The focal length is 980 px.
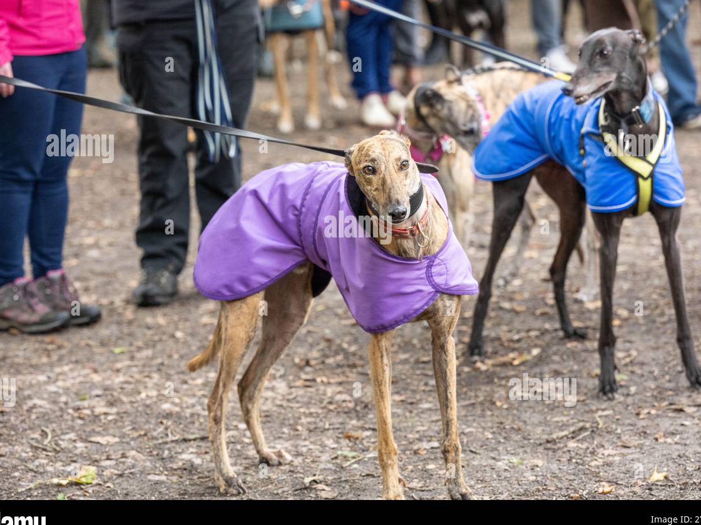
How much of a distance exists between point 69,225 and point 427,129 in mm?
3621

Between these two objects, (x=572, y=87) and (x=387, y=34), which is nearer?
(x=572, y=87)

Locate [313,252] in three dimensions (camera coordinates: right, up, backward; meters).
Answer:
(-0.13, 0.04, -3.60)

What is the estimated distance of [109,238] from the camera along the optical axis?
735 centimetres

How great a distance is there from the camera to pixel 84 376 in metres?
4.95

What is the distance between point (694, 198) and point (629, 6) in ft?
6.67

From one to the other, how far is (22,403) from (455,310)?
2323mm

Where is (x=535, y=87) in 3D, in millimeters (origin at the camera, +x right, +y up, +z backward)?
(904, 858, -4797)

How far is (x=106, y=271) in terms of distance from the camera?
6.59 m

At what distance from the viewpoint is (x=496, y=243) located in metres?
4.93

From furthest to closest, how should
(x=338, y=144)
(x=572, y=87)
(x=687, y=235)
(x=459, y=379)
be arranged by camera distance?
(x=338, y=144), (x=687, y=235), (x=459, y=379), (x=572, y=87)

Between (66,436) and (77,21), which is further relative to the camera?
(77,21)

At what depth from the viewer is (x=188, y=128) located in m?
7.12

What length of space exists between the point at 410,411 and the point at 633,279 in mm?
2040

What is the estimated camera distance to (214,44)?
535 cm

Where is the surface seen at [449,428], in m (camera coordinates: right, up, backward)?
(0.35, -0.59, -3.47)

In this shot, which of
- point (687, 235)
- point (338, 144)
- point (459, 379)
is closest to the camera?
point (459, 379)

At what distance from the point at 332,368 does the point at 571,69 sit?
614 cm

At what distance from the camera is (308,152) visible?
9.29m

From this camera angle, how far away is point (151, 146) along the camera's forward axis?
5.74m

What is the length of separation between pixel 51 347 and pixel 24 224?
678 mm

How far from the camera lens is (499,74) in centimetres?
543

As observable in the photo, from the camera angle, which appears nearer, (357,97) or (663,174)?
(663,174)
